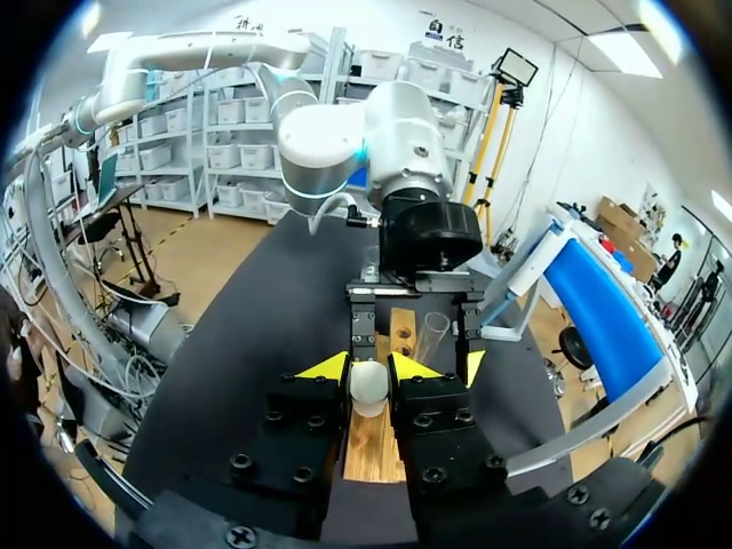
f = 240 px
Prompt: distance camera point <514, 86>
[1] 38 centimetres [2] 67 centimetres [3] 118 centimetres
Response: [3]

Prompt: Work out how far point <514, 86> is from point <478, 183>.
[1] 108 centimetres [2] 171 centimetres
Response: [1]

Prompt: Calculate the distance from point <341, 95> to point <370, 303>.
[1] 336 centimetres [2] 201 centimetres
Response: [2]

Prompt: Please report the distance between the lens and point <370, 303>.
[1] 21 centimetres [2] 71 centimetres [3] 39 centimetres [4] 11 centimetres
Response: [1]

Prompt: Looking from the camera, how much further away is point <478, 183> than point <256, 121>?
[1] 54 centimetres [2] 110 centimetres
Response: [1]

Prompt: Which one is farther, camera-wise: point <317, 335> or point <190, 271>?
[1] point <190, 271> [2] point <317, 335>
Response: [1]

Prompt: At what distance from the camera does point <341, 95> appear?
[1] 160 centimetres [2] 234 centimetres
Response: [1]

